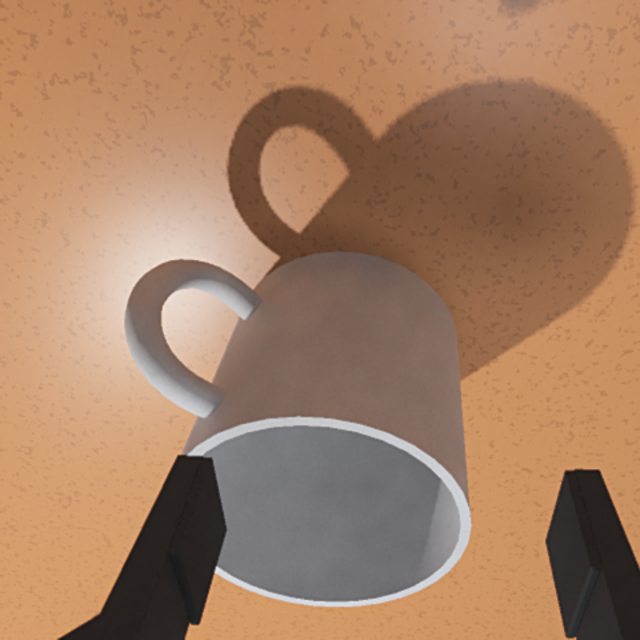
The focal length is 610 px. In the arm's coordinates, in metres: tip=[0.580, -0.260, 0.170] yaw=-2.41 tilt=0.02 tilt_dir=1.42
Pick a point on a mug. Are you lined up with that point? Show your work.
Mug: pixel (334, 372)
Where the gripper would land: (402, 240)
Error right in the image ≈ -0.017 m
Error up in the image ≈ -0.006 m
Image right, in the arm's axes = (cos(yaw), sin(yaw)) = (cos(-2.41), sin(-2.41)) = (-0.744, -0.668)
Image up, in the arm's axes = (-sin(yaw), cos(yaw)) = (0.668, -0.744)
Move = error right · image right + error up · image up = -0.017 · (-0.744, -0.668) + (-0.006) · (0.668, -0.744) = (0.009, 0.016) m
Target = tip + move = (0.580, -0.260) + (0.009, 0.016) = (0.589, -0.244) m
Length of the move = √(0.009² + 0.016²) = 0.018 m
Lined up (within 0.02 m)? 0.018 < 0.02, so yes
